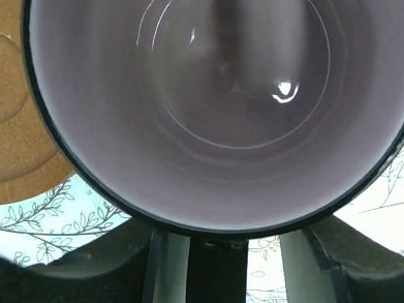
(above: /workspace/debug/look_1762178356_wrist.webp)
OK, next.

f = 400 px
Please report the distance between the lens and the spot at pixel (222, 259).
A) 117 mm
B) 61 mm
A

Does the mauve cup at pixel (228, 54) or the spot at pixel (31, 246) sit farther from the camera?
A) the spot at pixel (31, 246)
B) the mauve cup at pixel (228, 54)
A

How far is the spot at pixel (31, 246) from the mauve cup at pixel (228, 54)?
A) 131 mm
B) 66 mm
A

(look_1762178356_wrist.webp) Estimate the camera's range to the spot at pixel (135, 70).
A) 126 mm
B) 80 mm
A

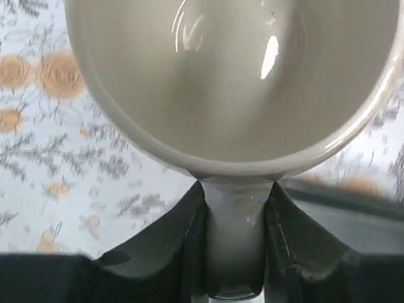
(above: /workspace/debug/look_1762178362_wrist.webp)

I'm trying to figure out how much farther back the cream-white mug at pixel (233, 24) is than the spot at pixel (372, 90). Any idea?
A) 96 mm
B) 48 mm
B

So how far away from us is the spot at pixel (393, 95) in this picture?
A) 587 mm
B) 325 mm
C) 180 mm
B

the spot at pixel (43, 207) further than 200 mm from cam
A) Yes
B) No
A

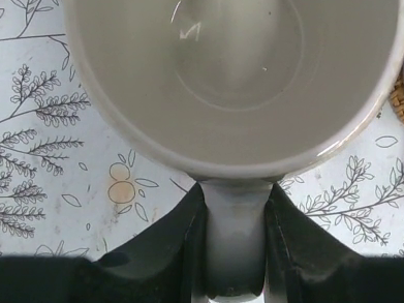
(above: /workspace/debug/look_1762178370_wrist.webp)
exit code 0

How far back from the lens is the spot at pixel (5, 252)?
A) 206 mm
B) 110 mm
A

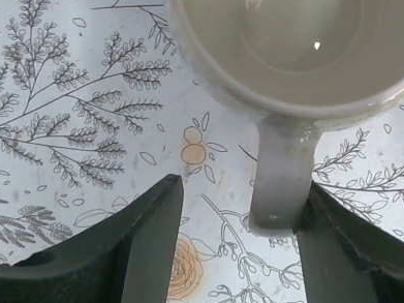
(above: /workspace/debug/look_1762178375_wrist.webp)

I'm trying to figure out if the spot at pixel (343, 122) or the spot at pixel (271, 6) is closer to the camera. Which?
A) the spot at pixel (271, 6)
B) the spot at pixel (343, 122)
B

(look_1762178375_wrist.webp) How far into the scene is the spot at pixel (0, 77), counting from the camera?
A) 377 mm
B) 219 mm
B

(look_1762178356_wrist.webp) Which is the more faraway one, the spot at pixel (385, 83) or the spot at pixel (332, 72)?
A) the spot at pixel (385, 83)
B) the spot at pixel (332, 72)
B

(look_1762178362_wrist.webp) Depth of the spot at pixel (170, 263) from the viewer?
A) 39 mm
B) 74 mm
B

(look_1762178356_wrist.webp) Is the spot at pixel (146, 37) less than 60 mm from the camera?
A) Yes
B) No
B

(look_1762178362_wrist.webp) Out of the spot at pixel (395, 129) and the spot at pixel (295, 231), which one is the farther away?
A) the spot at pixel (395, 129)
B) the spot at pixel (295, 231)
A

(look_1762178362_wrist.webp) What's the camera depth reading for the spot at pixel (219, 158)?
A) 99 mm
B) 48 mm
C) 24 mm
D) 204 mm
A

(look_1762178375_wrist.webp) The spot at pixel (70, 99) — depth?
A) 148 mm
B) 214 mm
B

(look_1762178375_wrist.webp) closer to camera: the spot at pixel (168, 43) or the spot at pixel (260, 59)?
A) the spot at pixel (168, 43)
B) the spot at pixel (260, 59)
B

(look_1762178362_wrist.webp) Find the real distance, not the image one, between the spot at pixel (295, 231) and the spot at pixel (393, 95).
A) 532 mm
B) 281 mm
B

